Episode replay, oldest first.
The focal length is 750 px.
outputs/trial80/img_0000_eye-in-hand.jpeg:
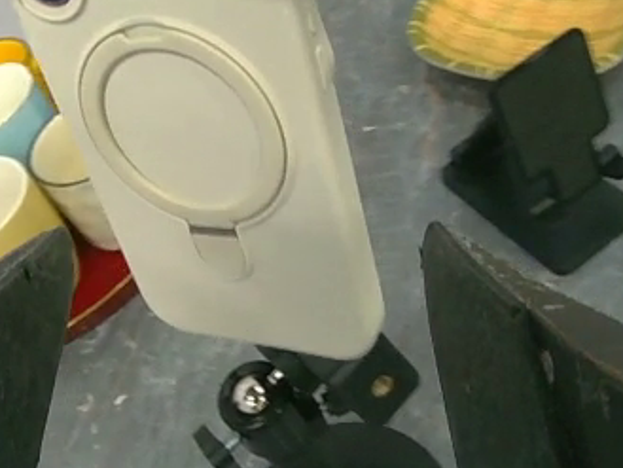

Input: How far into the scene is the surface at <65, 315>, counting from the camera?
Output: Looks like 5.6 inches.
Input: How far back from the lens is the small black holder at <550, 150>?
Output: The small black holder at <550, 150> sits about 16.6 inches away.
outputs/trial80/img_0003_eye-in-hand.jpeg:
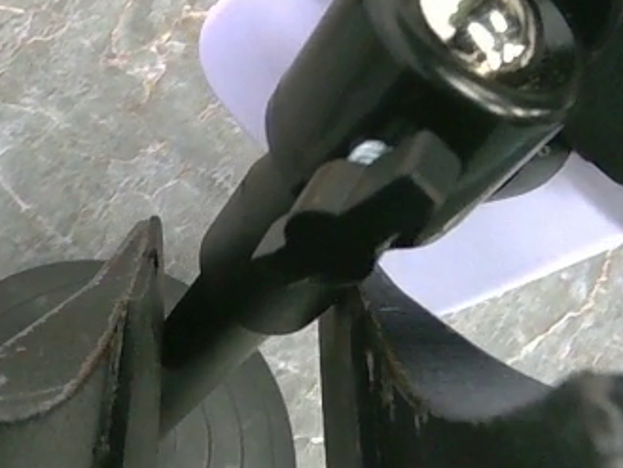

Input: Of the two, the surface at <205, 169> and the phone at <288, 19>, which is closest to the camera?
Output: The phone at <288, 19>, by the look of it.
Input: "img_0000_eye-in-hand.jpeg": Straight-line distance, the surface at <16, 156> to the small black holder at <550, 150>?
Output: That's roughly 14.1 inches.
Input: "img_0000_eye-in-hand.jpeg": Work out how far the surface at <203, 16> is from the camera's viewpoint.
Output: It's about 6.0 inches away.
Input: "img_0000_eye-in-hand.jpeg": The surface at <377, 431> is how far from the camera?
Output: I'd estimate 16.5 inches.
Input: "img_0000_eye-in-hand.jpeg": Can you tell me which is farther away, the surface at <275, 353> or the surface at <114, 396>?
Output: the surface at <114, 396>
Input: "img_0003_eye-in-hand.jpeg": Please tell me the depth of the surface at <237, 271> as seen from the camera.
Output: Roughly 4.2 inches.
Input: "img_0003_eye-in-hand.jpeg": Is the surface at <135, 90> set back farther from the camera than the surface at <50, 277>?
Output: Yes.
